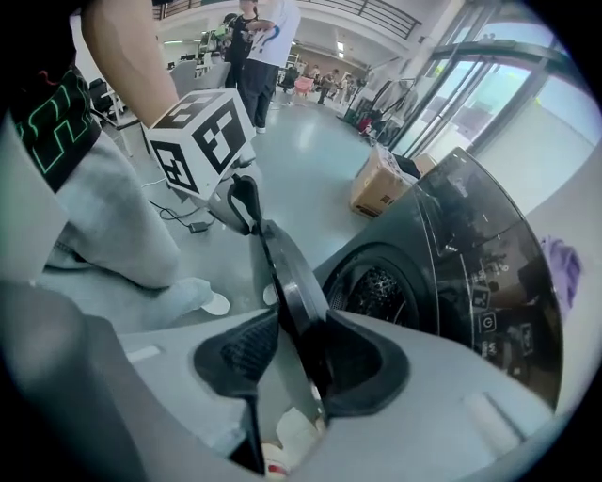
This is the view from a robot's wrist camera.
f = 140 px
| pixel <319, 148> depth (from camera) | 154.3 cm |
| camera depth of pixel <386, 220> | 32.7 cm |
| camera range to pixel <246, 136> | 12.9 cm |
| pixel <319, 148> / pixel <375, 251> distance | 167.8 cm |
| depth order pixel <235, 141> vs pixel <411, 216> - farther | pixel <411, 216> |
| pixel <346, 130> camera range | 216.4 cm |
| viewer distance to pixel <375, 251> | 33.0 cm |
